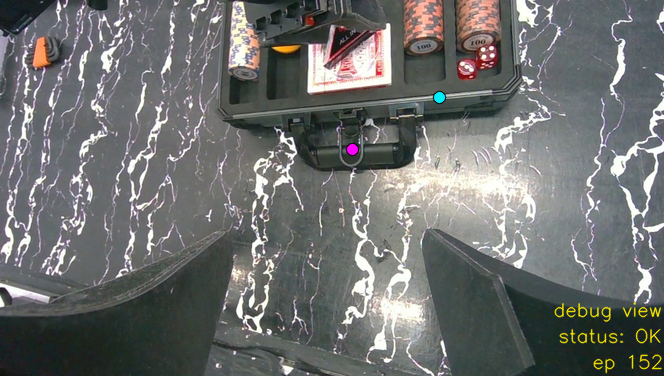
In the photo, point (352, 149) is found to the right of the gripper.
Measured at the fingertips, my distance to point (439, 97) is 24 centimeters.
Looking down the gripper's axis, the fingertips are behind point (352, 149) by 20 centimeters.
